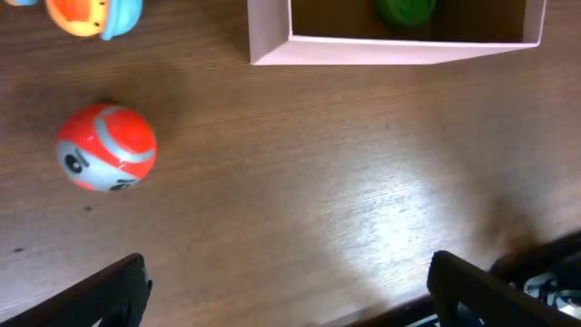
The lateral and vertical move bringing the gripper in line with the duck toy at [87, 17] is 4.9in left and 2.9in up.
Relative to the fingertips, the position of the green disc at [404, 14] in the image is higher.
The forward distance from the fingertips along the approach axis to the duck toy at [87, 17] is 5.0in.
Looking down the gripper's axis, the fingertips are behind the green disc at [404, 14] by 8.4in.
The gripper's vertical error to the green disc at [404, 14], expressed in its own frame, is 3.0in up.
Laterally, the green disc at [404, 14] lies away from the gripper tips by 3.9in right.
